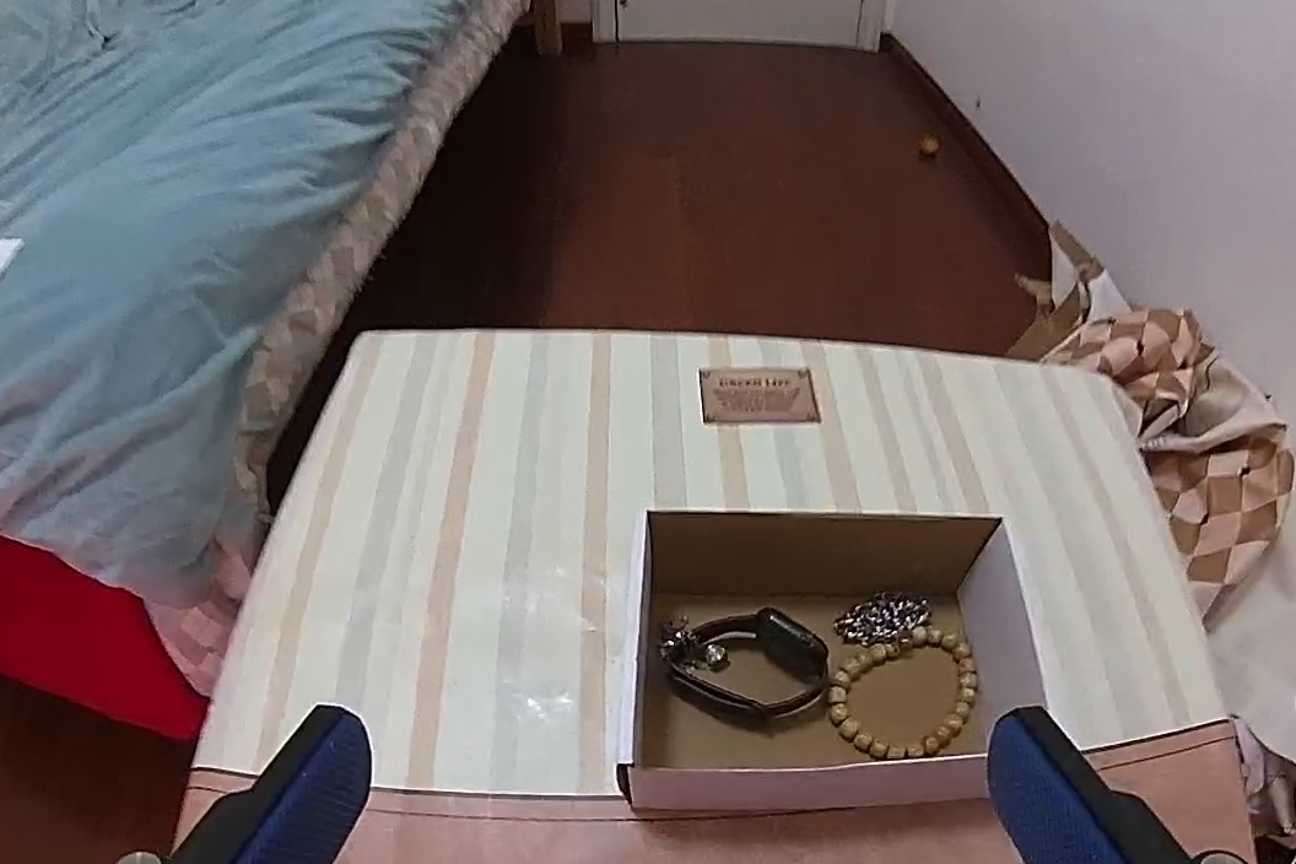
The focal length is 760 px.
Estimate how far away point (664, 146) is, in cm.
161.8
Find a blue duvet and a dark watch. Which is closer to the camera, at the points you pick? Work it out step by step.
Blue duvet: at (174, 109), depth ≈ 53.8 cm
Dark watch: at (692, 653), depth ≈ 36.2 cm
Depths: 36.2 < 53.8
Answer: dark watch
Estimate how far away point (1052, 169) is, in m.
1.283
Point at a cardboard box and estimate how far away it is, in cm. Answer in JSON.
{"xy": [700, 565], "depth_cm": 36.9}
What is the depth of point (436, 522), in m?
0.418
